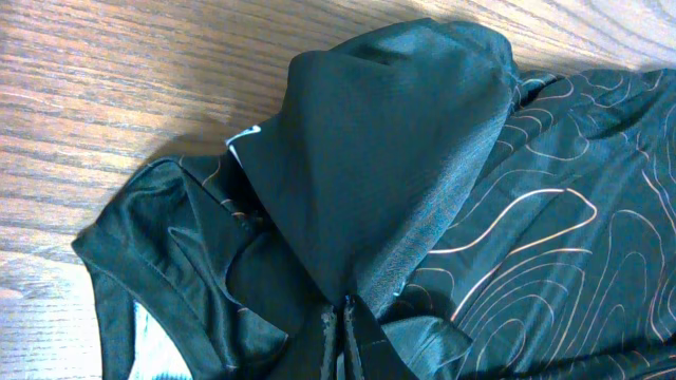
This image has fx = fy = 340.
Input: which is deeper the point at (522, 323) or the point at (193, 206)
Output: That's the point at (522, 323).
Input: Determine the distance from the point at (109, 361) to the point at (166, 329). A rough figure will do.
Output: I'd say 3 cm.
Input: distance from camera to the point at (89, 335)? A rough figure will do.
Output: Maybe 17 cm.
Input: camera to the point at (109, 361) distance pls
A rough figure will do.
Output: Roughly 17 cm from the viewpoint.
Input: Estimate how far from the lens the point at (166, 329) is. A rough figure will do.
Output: Depth: 17 cm.
